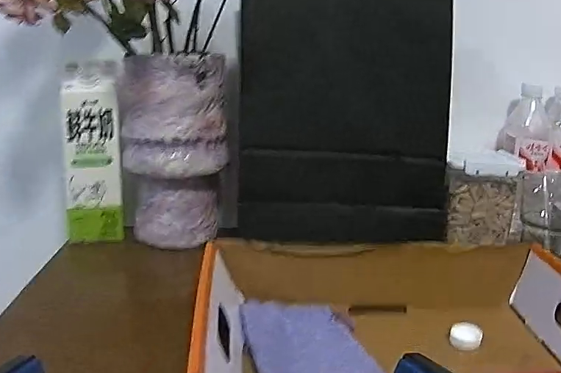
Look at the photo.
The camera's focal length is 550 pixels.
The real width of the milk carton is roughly 73 mm.
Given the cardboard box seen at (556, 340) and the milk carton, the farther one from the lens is the milk carton.
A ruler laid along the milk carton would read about 232 mm.
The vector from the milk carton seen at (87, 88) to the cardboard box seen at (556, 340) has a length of 595 mm.
